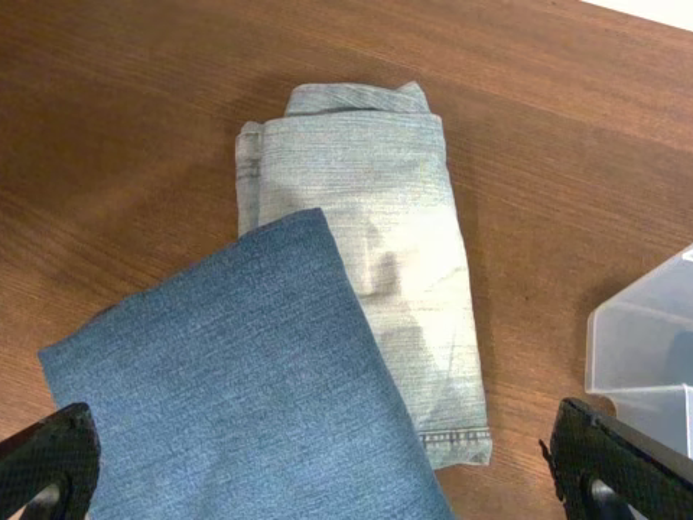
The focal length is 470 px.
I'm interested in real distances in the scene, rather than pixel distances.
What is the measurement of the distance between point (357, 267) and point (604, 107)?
0.959ft

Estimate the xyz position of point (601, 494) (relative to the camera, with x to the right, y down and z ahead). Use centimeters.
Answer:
(4.5, 4.1, 8.3)

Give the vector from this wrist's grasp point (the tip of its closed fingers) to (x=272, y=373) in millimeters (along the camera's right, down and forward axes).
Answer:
(-32, 21, 132)

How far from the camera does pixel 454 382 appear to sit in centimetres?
28.8

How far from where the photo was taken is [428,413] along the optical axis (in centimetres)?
27.8

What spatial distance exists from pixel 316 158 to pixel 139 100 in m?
0.19

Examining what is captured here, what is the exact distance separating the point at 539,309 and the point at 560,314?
0.63 inches

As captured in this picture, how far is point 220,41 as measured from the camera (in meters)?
0.41

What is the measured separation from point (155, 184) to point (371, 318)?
0.659 feet

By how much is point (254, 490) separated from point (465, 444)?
0.426 ft

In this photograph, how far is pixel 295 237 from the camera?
0.793 feet

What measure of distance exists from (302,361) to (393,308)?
0.08 m

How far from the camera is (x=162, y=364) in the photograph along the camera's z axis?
229 mm

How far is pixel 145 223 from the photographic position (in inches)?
13.51

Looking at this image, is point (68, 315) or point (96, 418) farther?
point (68, 315)

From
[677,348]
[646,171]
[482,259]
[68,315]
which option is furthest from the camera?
[646,171]

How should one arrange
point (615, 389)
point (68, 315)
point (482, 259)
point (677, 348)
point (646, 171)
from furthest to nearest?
point (646, 171), point (482, 259), point (68, 315), point (615, 389), point (677, 348)

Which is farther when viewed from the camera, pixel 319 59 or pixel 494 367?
pixel 319 59

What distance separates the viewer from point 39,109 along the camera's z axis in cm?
37.2

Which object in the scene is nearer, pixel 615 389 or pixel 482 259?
pixel 615 389

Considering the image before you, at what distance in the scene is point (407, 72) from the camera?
1.374ft

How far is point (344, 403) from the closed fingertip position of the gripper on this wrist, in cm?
13.5

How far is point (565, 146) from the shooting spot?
40.4 cm

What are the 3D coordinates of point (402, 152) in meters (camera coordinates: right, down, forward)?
(0.037, -0.072, 0.316)

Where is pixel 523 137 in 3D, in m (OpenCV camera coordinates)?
(0.150, -0.104, 0.403)

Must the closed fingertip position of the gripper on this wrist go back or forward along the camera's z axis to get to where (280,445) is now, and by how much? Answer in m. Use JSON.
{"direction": "forward", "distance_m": 0.129}

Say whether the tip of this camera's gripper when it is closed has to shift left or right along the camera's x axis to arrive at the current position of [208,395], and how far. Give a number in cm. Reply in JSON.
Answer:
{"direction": "left", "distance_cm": 6.3}
